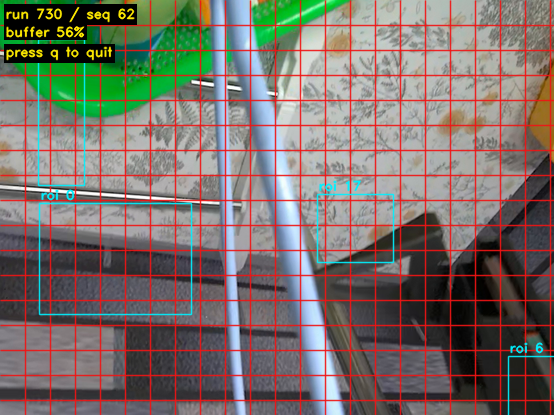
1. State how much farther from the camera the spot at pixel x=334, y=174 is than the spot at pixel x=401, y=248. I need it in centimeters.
40.9 cm
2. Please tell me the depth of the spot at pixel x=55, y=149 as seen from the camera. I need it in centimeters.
51.0 cm
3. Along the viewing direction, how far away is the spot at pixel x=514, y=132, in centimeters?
70.4 cm
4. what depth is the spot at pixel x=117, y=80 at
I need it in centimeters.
40.6 cm
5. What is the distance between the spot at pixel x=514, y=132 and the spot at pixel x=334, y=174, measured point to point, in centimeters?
27.6 cm
